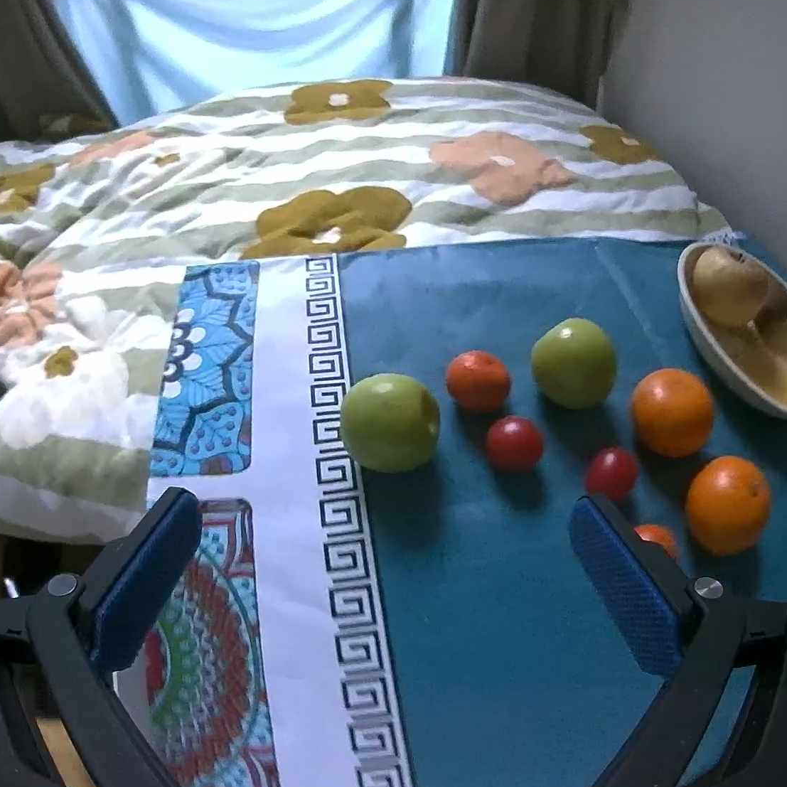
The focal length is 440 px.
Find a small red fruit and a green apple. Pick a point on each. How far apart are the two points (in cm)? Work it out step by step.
Small red fruit: at (515, 443), depth ≈ 22.2 cm
Green apple: at (392, 421), depth ≈ 20.6 cm
Gap across the image ≈ 6.7 cm
Depth gap = 22.2 − 20.6 = 1.6 cm
Straight-line distance = √(gap across the image² + depth gap²) = √(6.7² + 1.6²) = 6.9 cm
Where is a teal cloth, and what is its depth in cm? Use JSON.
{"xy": [522, 688], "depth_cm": 16.5}
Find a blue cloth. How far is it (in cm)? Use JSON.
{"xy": [170, 20], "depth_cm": 92.6}
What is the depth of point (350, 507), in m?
0.224
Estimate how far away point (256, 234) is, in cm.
65.9
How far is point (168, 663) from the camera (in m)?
0.162
